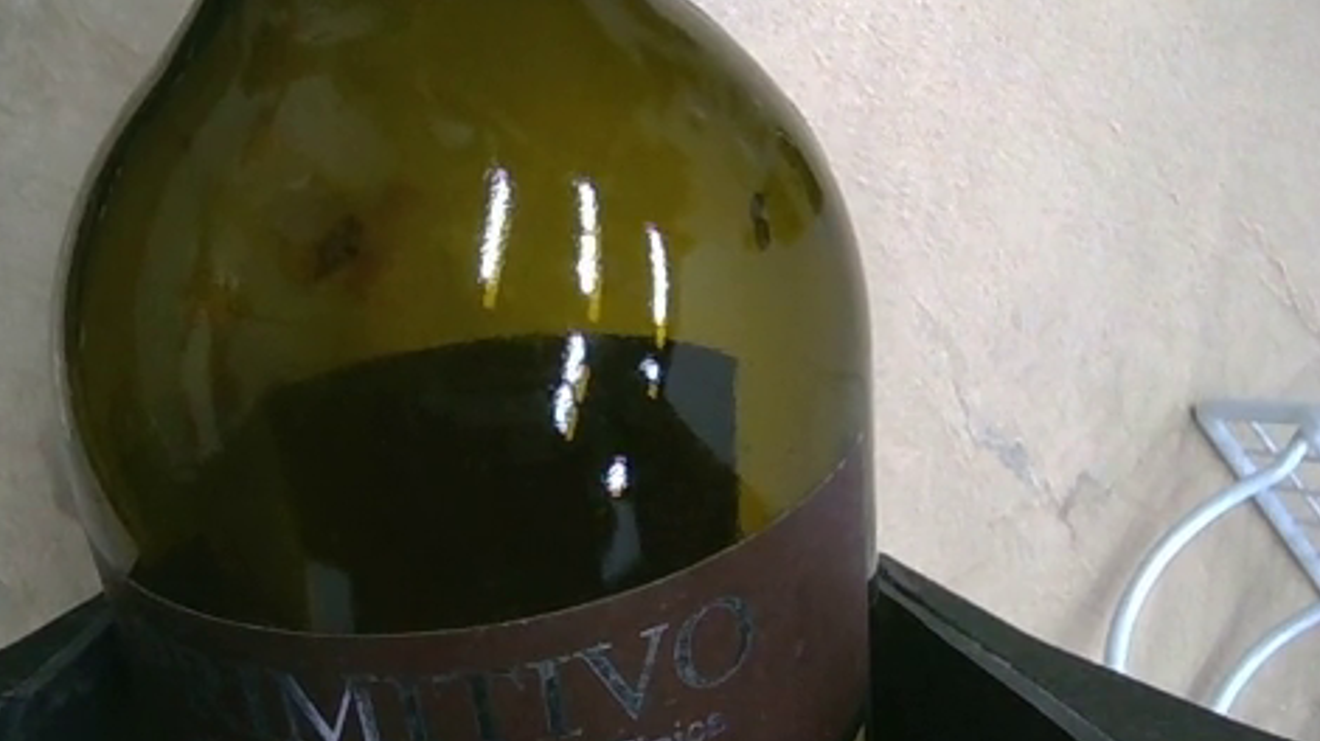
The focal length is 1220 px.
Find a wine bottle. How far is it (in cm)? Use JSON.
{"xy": [467, 318], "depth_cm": 8.3}
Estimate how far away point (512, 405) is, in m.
0.08
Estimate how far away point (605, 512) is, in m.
0.09
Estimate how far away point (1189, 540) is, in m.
0.26
